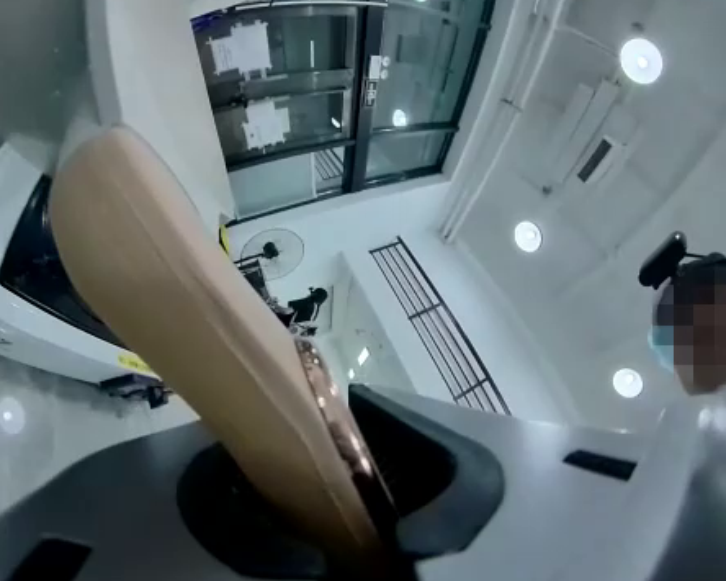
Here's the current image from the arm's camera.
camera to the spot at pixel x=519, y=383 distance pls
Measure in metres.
3.901 metres or so.

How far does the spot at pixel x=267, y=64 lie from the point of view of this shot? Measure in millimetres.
It's roughly 1745 millimetres from the lens.

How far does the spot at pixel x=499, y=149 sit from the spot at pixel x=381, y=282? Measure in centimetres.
I get 296.2 centimetres.

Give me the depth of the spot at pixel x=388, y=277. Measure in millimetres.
Approximately 4627 millimetres.

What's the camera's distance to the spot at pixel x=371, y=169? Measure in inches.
146.2 inches, roughly.

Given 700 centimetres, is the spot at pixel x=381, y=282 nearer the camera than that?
yep

